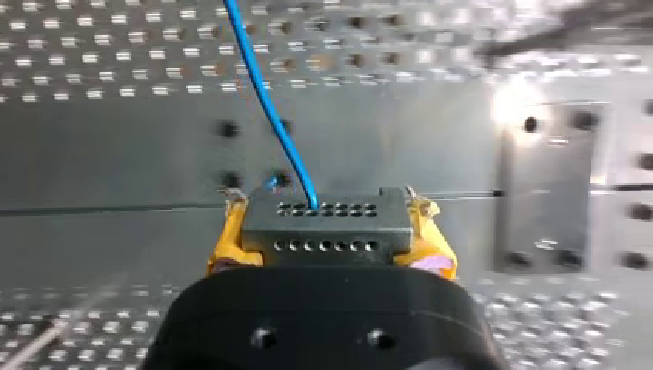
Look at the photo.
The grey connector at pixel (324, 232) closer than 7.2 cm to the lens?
Nope.
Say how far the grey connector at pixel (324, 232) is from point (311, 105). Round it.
Estimated: 16 cm.
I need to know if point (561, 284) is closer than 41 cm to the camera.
Yep.
